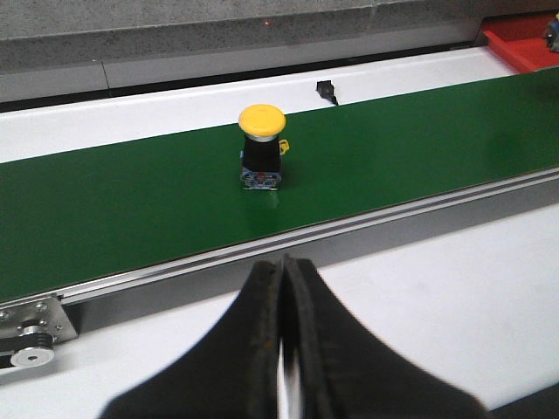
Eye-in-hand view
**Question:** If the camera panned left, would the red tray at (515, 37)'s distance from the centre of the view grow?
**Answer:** yes

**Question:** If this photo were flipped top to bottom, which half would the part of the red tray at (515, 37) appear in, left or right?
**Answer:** right

